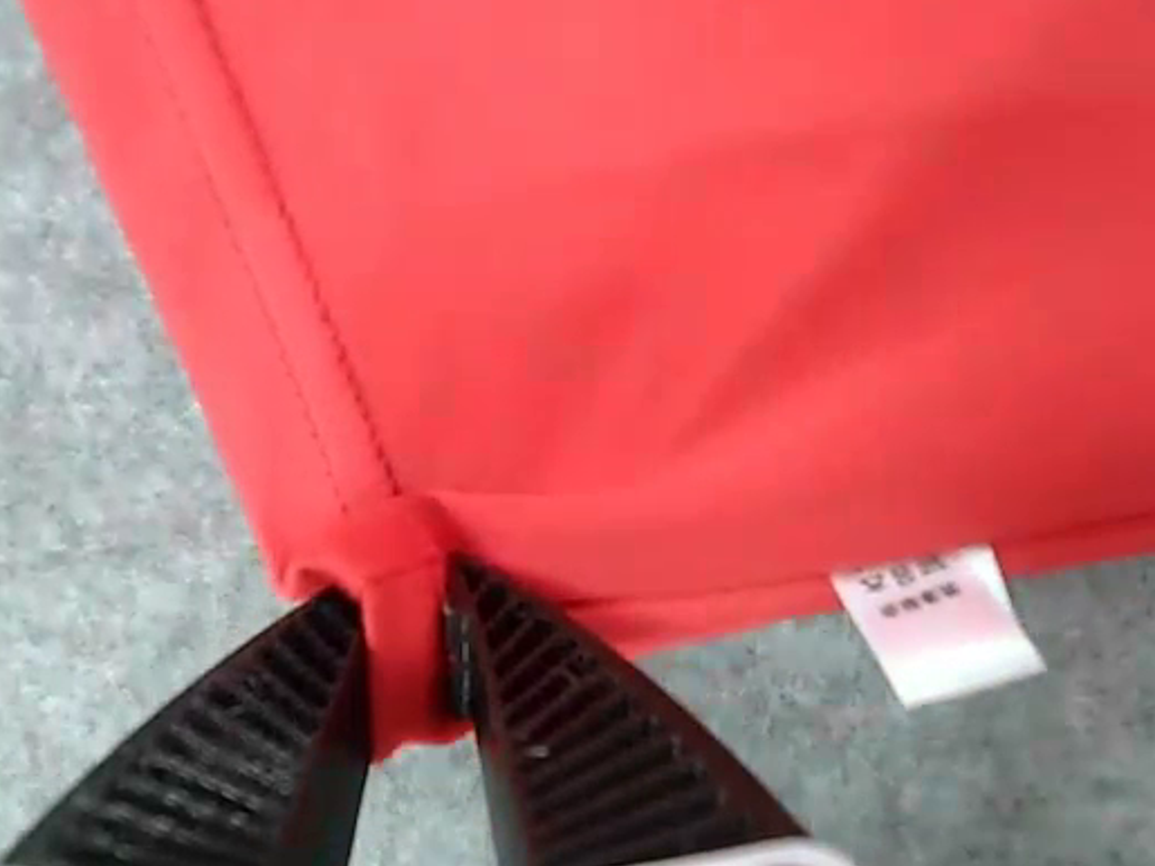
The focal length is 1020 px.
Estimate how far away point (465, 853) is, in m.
0.146
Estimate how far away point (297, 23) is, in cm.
11.6
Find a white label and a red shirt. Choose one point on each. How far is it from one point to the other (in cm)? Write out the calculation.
White label: pixel (936, 620), depth ≈ 12.1 cm
Red shirt: pixel (673, 218), depth ≈ 11.9 cm
Gap across the image ≈ 5.7 cm
Depth gap = 12.1 − 11.9 = 0.2 cm
Straight-line distance = √(gap across the image² + depth gap²) = √(5.7² + 0.2²) = 5.7 cm
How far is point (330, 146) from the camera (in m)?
0.119
